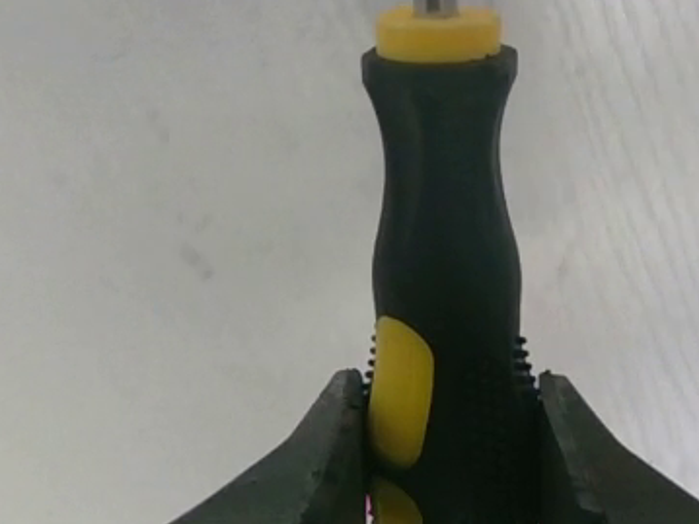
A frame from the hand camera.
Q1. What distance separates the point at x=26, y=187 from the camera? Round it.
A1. Roughly 25 cm.

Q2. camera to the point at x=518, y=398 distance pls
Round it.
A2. Roughly 12 cm.

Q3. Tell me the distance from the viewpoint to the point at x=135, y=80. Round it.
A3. Roughly 23 cm.

